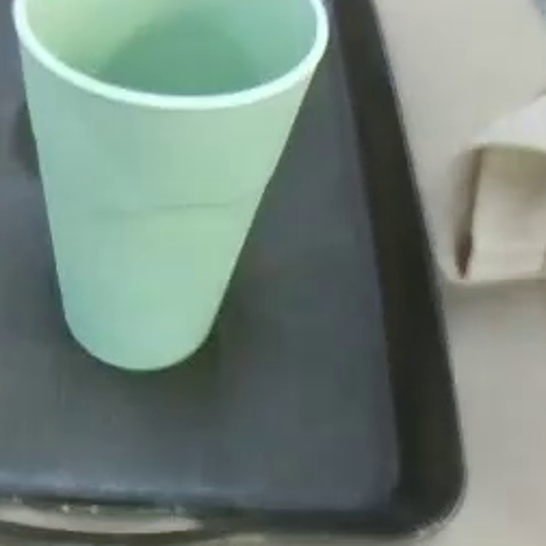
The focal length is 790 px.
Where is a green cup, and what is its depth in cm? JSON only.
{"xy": [170, 133], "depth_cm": 19.1}
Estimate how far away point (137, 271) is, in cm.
25.2
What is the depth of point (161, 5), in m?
0.240
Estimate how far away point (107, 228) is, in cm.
23.4
